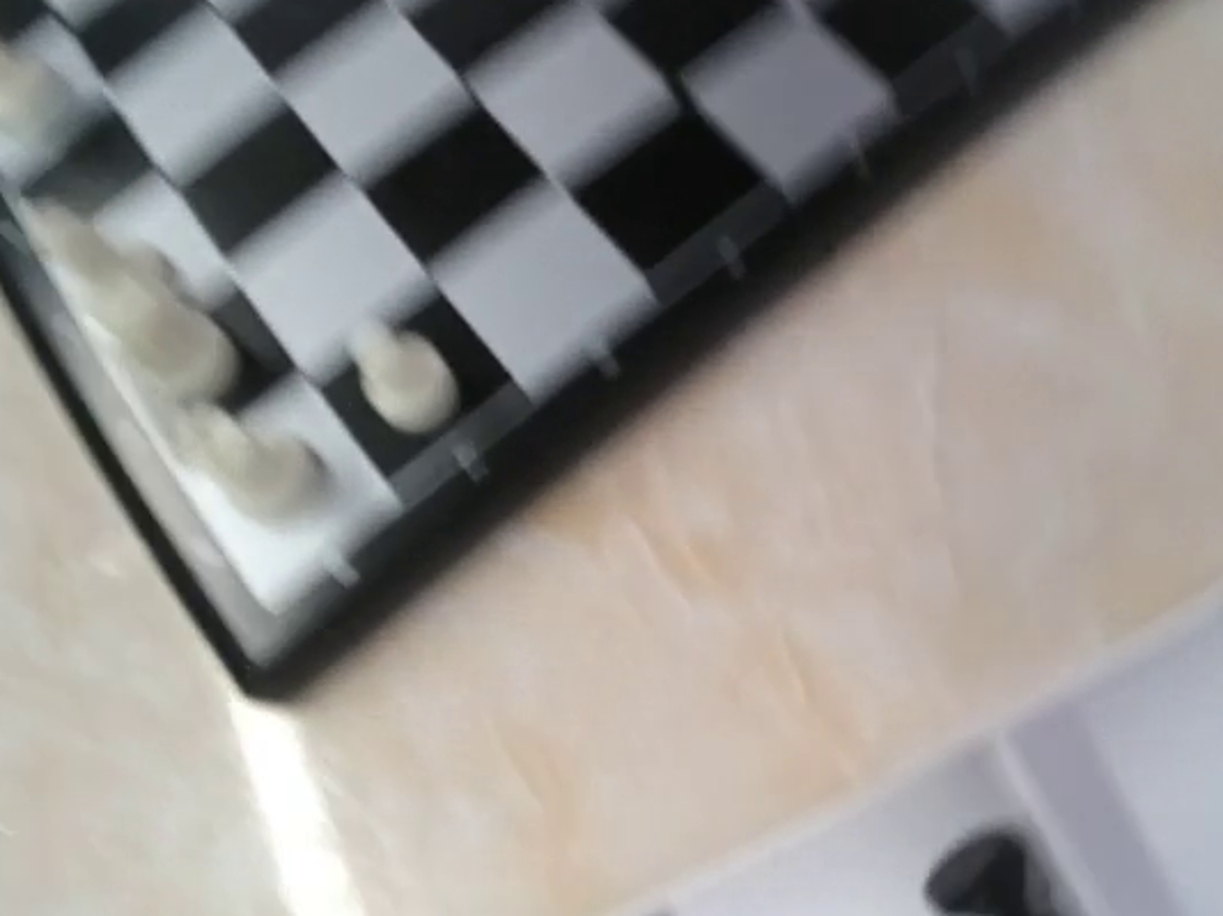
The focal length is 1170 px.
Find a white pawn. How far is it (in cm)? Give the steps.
Position in the image: (409, 384)
Endpoints: (372, 329), (436, 425)
Size in the image = sqrt((436 - 372)^2 + (425 - 329)^2) = 115 px
Actual size ≈ 2.2 cm
Depth = focal length * actual size / size in the image = 1170 * 2.2 / 115 = 22.4 cm
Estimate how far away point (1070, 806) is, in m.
0.201
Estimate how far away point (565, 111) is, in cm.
23.7
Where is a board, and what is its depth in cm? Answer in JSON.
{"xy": [494, 109], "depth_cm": 23.9}
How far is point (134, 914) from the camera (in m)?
0.208
